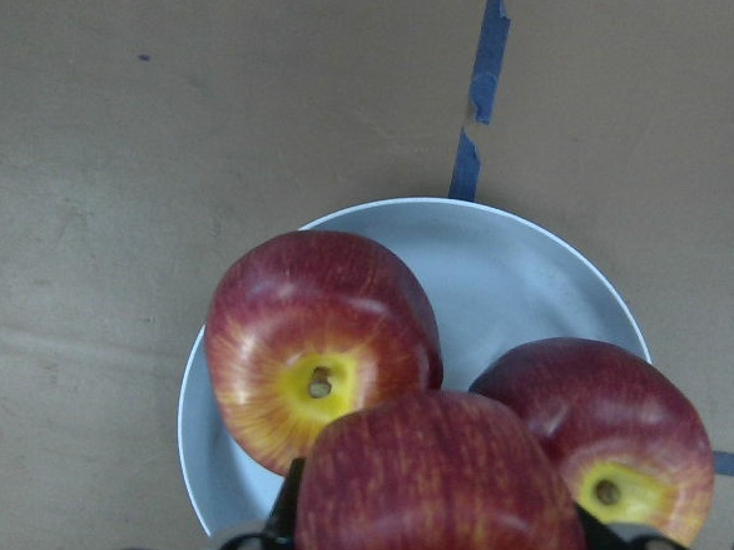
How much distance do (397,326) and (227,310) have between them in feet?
0.162

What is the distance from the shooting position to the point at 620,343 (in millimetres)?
217

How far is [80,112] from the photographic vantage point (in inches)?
8.75

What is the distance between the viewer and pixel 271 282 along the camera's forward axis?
16.6 cm

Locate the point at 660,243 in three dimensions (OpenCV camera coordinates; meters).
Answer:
(0.115, -0.012, 0.227)

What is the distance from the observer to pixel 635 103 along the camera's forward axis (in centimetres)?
21.8

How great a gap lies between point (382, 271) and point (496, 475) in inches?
3.00

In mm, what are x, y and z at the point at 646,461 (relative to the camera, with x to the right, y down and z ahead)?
(81, 54, 168)

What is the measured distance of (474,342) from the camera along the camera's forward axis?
0.757 feet

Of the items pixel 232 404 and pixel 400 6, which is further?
pixel 400 6

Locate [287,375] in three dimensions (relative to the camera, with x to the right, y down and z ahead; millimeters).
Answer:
(-23, 28, 165)

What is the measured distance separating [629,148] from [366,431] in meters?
0.160

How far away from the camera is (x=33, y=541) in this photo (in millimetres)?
254

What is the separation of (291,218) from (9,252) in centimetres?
11.4

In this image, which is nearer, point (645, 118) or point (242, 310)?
point (242, 310)

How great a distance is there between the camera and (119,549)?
0.834ft

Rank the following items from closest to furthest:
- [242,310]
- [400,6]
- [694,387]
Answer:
[242,310] < [400,6] < [694,387]

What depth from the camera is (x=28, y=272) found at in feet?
0.765

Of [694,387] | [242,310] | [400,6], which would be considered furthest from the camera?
[694,387]

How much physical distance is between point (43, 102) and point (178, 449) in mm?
148

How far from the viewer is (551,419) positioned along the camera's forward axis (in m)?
0.170

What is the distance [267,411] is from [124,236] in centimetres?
10.7

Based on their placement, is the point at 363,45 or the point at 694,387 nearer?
the point at 363,45
